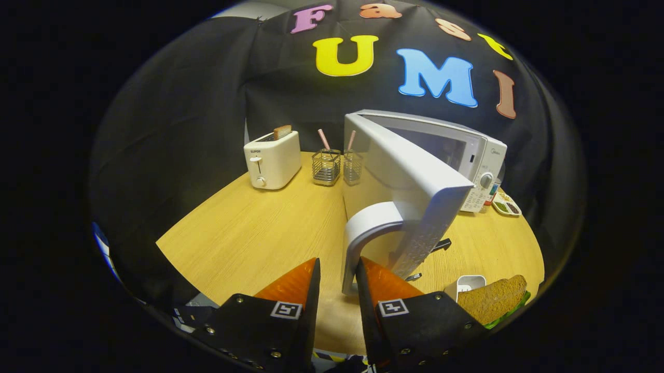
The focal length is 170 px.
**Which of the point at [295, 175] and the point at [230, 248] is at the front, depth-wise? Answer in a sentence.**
In the depth comparison of the point at [295, 175] and the point at [230, 248], the closer one is the point at [230, 248].

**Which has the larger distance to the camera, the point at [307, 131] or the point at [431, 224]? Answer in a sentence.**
Measured from the camera, the farther of the point at [307, 131] and the point at [431, 224] is the point at [307, 131].

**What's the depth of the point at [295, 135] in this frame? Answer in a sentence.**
From the look of it, the point at [295, 135] is 0.546 metres from the camera.

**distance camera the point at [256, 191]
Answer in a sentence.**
The camera sees the point at [256, 191] at a depth of 0.494 metres.

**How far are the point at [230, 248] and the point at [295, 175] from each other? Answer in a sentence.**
Measured point to point, the point at [230, 248] and the point at [295, 175] are 0.381 metres apart.

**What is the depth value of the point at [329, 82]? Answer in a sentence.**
The photo places the point at [329, 82] at a depth of 0.612 metres.

